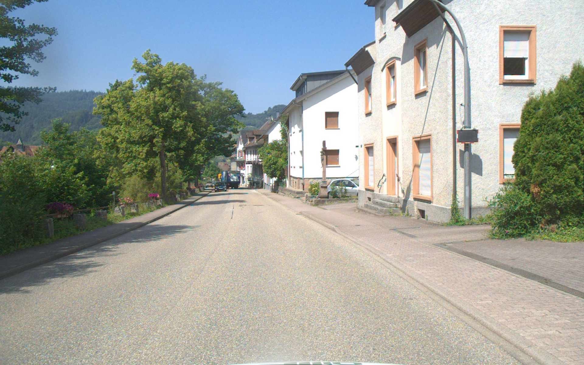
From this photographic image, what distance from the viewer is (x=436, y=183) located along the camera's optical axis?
16.7 m

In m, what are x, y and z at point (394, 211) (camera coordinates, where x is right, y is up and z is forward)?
(3.95, -1.23, 19.76)

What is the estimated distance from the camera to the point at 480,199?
15742mm

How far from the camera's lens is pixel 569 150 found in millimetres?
10853

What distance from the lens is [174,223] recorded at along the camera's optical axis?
65.6ft

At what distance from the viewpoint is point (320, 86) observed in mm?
39949

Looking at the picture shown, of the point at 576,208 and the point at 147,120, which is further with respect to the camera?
the point at 147,120

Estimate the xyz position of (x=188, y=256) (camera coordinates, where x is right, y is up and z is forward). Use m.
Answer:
(-2.30, -1.56, 10.42)

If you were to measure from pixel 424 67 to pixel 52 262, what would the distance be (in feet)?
44.9

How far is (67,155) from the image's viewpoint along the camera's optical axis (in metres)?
49.5

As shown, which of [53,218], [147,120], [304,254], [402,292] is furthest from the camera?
[147,120]

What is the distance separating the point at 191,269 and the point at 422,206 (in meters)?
11.1

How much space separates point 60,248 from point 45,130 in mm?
43316

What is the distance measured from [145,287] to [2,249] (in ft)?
17.9

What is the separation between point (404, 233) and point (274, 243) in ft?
12.7

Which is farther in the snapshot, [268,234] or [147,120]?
[147,120]

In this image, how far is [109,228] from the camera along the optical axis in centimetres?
1753

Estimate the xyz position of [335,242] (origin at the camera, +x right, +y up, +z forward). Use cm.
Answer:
(100, -155, 1268)

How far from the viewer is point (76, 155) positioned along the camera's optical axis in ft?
174

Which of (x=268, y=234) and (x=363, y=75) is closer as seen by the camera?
(x=268, y=234)

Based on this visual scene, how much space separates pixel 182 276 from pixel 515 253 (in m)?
6.17

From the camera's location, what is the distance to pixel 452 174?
15633 millimetres

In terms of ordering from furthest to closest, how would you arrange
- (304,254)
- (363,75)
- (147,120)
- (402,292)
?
(147,120)
(363,75)
(304,254)
(402,292)
